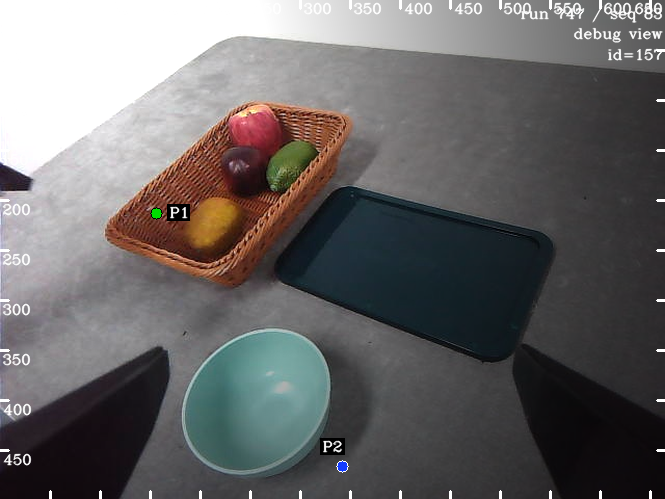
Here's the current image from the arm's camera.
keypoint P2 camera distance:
375 millimeters
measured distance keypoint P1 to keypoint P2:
378 millimeters
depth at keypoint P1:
582 millimeters
